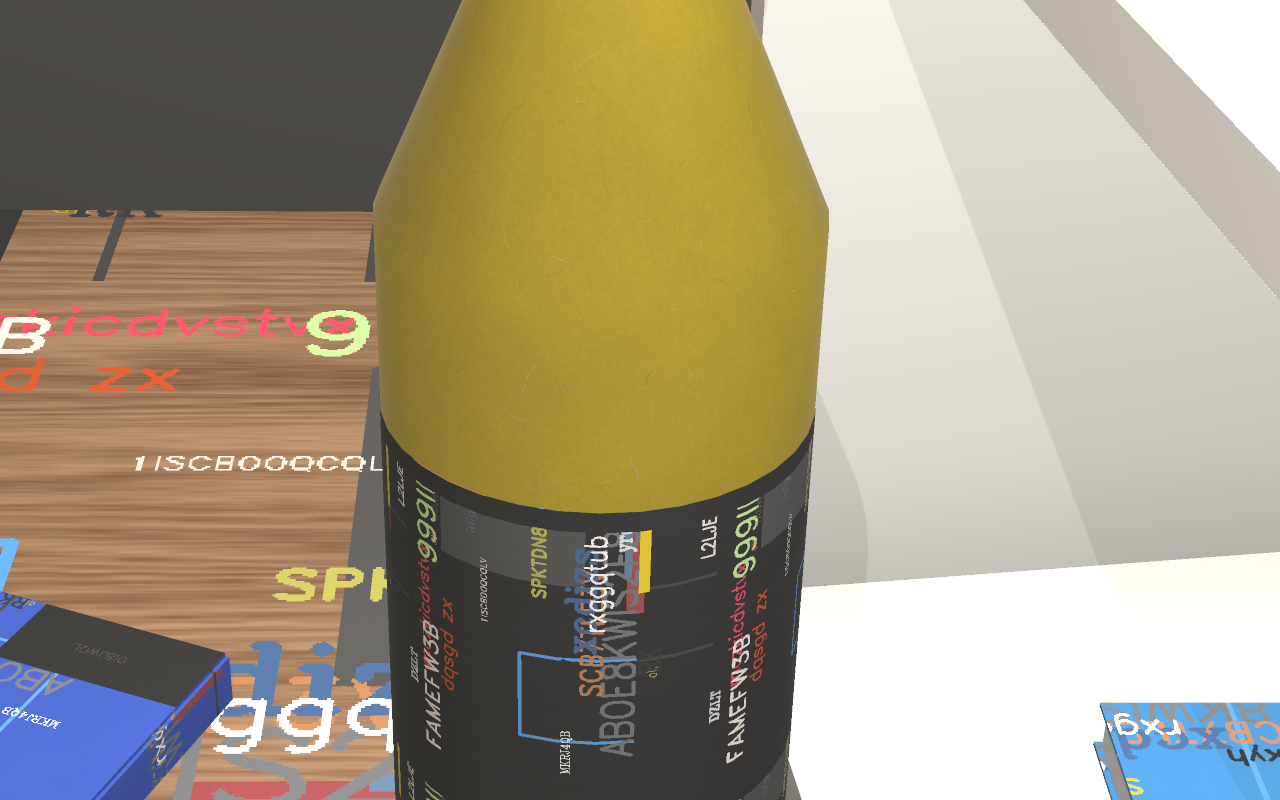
Query: Is point (1199,606) at less than 80 centimeters from the camera?
Result: yes
Query: Estimate how far from the lens point (793,759) is. Roughly is fine.
Result: 52 centimeters
Query: What's the distance from my viewpoint to point (1231,422)? Roughly is fine.
Result: 57 centimeters
Query: How far is point (1193,623) from where the picture was taken? Roughly is fine.
Result: 57 centimeters
Query: How far does point (863,543) lie from the point of view of this shot? Roughly is fine.
Result: 57 centimeters
Query: How far away does point (94,789) sit from the point where this was shot? Roughly is fine.
Result: 50 centimeters
